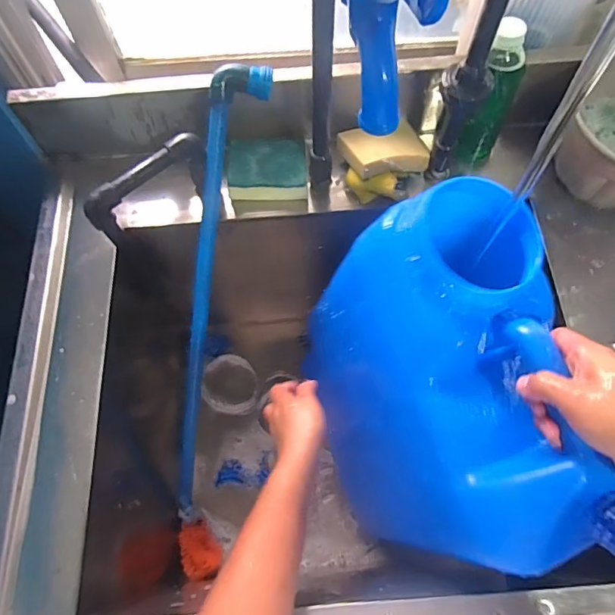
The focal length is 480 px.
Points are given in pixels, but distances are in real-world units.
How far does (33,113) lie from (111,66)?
15.2cm

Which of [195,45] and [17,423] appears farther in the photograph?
[195,45]

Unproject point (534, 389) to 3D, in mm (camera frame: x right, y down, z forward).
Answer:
(167, 60, 353)

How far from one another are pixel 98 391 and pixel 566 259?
1.787ft

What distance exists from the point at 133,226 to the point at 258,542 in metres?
0.40

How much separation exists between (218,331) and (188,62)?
42.9cm

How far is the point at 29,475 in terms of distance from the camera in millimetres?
481

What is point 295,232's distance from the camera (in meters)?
0.88

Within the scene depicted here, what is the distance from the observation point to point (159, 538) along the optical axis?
69.4 centimetres

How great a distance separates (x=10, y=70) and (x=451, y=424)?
0.64m

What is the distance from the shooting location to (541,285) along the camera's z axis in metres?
0.42

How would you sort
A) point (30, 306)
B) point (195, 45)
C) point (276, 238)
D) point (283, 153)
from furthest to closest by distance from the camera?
1. point (276, 238)
2. point (195, 45)
3. point (283, 153)
4. point (30, 306)

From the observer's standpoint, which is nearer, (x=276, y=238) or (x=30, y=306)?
(x=30, y=306)

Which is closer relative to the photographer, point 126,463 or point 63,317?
point 63,317

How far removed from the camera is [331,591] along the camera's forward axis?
0.71 meters

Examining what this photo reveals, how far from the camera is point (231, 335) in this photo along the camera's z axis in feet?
2.85

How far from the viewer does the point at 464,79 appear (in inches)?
18.63

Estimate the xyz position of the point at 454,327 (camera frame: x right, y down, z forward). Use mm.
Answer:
(122, 17, 398)

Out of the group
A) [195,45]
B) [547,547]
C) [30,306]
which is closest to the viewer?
[547,547]

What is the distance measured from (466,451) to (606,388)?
123mm

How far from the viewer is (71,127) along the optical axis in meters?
0.60

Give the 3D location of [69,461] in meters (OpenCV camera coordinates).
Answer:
(-0.242, 0.156, 0.487)

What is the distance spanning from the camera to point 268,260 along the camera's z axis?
0.88 metres
